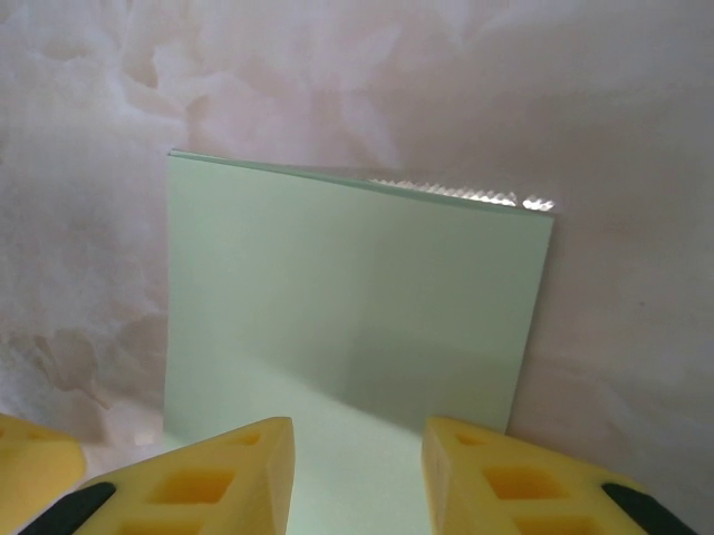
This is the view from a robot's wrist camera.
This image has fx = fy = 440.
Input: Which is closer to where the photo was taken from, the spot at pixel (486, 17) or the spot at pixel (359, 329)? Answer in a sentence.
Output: I'd say the spot at pixel (486, 17).
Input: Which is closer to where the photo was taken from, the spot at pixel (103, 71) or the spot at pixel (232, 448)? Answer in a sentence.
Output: I'd say the spot at pixel (232, 448).
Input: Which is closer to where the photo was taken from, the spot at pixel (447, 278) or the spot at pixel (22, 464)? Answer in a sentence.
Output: I'd say the spot at pixel (447, 278).
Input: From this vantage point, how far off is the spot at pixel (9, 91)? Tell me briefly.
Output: Maybe 0.141 metres.
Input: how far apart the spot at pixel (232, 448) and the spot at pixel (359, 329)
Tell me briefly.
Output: About 0.035 metres, straight-line.
